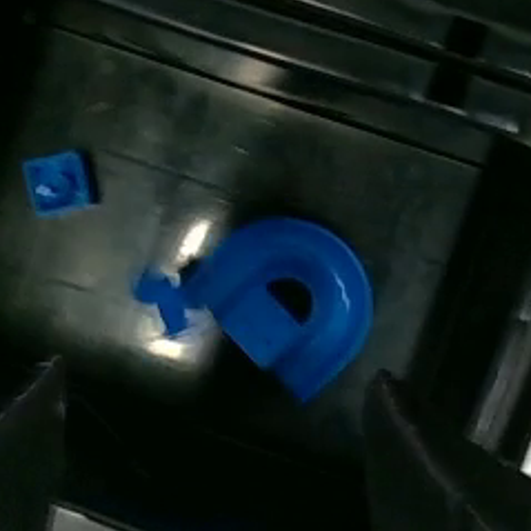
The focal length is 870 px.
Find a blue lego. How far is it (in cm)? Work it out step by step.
Location: (309, 349)
Endpoints: (235, 344), (298, 221)
Size in pixels = √((298 − 235)² + (344 − 221)²) = 138 px
Physical size ≈ 3.7 cm
Distance from the camera = focal length × physical size / size in pixels = 870 × 3.7 / 138 = 23.3 cm
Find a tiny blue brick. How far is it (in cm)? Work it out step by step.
Location: (58, 178)
Endpoints: (30, 191), (89, 176)
Size in pixels = √((89 − 30)² + (191 − 176)²) = 61 px
Physical size ≈ 1.8 cm
Distance from the camera = focal length × physical size / size in pixels = 870 × 1.8 / 61 = 25.7 cm
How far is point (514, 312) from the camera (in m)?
0.208
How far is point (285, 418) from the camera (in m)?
0.256
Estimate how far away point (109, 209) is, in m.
0.253
